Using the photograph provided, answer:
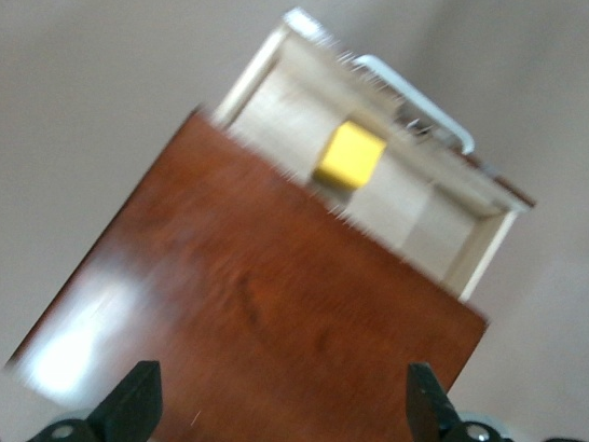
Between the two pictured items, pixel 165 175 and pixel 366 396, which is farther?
pixel 366 396

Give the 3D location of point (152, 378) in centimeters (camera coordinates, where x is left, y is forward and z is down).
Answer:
(4.8, 14.3, 5.4)

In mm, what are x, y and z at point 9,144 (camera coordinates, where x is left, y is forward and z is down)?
(354, 529, -94)

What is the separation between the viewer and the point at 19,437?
1.762ft

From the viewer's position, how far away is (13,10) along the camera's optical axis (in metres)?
0.528

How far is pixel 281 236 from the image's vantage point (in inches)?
14.44

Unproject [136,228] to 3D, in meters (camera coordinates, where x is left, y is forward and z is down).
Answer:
(0.130, 0.348, 0.006)

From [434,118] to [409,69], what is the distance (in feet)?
0.648

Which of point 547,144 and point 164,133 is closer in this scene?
point 164,133

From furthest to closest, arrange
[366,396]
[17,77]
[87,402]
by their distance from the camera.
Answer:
[17,77]
[366,396]
[87,402]

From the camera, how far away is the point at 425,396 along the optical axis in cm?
12.3

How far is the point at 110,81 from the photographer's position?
0.547 m

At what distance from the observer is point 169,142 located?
34.9 cm

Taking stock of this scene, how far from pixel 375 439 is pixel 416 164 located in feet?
1.234

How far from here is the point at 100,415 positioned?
11.6 centimetres

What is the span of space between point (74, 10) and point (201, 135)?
0.337 metres

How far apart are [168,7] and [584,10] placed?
0.642m

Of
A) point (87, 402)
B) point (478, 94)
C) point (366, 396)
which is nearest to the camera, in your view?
point (87, 402)

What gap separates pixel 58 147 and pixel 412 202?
48.4 centimetres

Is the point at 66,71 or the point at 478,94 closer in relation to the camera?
the point at 66,71

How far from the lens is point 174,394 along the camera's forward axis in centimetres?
35.5

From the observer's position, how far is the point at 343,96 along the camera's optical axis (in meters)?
0.489

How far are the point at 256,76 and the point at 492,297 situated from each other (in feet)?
1.578
